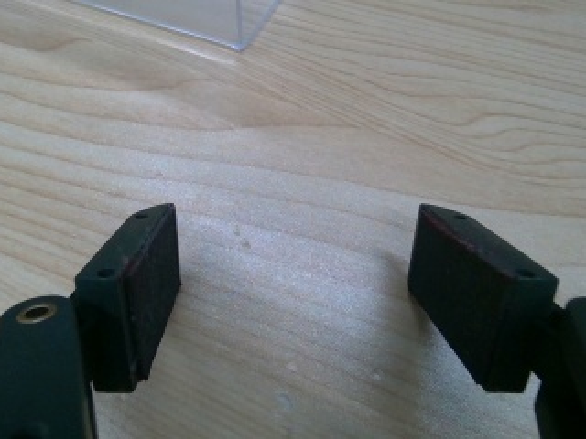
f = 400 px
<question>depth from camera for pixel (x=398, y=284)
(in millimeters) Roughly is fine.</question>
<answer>about 111 millimetres</answer>
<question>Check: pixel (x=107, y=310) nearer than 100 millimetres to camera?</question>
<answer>yep</answer>
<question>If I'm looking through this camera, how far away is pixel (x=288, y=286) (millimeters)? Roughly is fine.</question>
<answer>about 109 millimetres</answer>
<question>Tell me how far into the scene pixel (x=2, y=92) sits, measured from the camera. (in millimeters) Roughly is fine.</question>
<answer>about 135 millimetres</answer>
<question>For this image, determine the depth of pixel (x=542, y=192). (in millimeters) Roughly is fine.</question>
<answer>about 129 millimetres</answer>
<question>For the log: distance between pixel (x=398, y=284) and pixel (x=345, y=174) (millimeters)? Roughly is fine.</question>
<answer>about 38 millimetres</answer>
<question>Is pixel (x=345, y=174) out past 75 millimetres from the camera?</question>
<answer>yep</answer>
